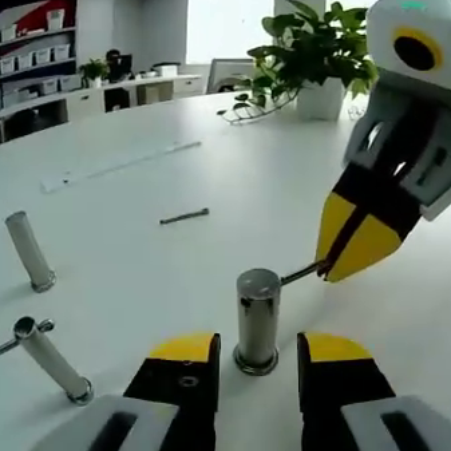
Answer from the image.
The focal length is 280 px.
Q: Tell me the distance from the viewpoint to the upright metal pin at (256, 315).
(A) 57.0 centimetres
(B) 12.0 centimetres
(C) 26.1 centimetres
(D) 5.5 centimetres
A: B
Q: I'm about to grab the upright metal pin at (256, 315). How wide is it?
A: 1.8 centimetres.
